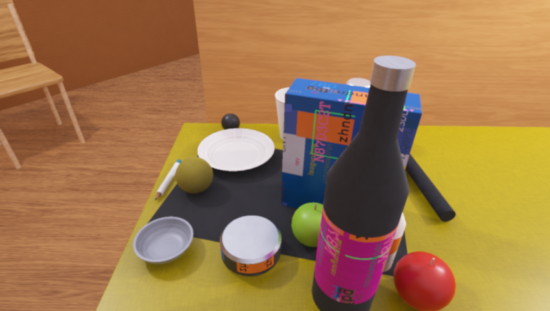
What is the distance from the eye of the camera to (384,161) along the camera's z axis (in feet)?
0.878

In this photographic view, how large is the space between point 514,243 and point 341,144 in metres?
0.308

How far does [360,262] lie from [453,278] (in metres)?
0.140

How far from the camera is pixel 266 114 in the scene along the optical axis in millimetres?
1094

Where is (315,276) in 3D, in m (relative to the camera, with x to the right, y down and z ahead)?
(0.048, 0.144, 0.384)

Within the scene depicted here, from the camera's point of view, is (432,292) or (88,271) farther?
(88,271)

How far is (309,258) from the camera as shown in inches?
17.94

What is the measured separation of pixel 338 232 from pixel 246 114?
830mm

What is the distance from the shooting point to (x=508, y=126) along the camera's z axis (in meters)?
1.122

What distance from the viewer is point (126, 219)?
1.616m

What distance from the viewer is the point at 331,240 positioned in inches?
12.68

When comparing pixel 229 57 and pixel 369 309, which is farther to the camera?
pixel 229 57

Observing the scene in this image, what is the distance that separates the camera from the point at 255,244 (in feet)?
1.415

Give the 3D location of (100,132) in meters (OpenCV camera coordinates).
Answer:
(-1.249, -0.164, 2.304)

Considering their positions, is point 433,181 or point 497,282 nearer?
point 497,282

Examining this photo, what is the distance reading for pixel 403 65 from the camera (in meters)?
0.235

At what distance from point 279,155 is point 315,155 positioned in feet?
0.662
